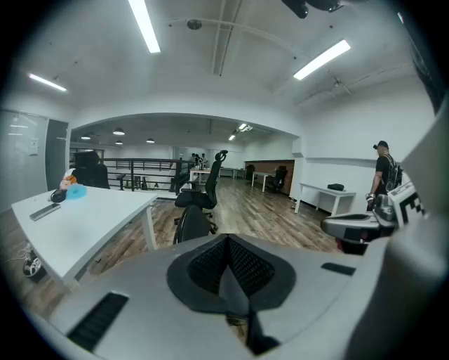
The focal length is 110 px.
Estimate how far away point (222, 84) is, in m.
2.349
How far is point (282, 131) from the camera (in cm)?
287.6
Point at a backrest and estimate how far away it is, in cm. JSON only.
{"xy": [209, 186], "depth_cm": 150.7}
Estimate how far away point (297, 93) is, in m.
2.361
